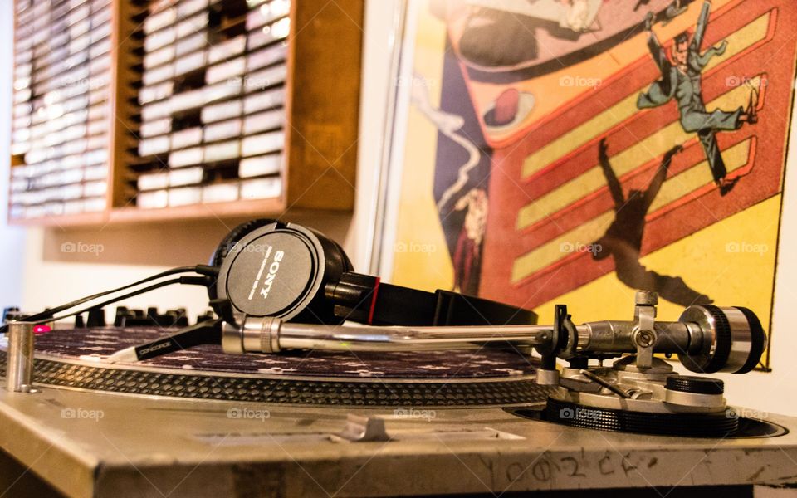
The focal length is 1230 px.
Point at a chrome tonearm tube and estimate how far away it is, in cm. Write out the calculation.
Pixel: (554, 340)
Endpoints: (222, 336), (765, 340)
Span in the image = √((765 - 222)² + (340 - 336)²) = 543 px
True span ≈ 24.0 cm
Distance = focal length × true span / span in the image = 1230 × 24.0 / 543 = 54.4 cm
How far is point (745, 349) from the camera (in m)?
0.538
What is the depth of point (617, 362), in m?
0.562
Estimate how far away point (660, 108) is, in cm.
74.8
